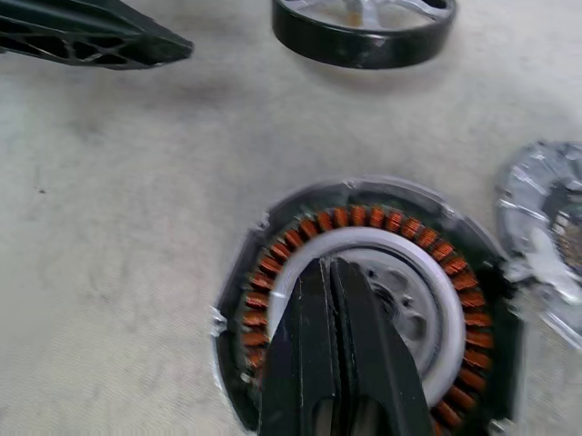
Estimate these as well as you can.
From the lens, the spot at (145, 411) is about 11.5 centimetres away.
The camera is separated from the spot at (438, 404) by 9.5 centimetres.
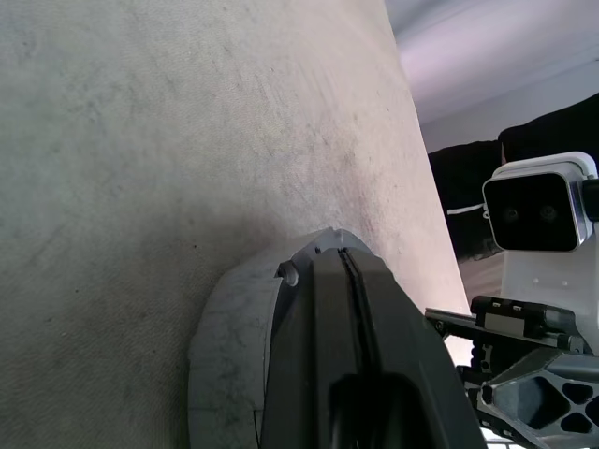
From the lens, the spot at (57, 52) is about 8.7 centimetres away.
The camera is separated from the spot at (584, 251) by 16.3 centimetres.
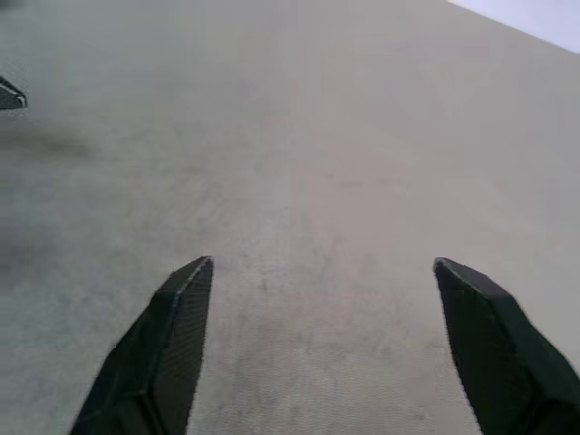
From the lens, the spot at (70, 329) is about 13.3 centimetres away.
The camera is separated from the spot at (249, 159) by 22.0 centimetres.
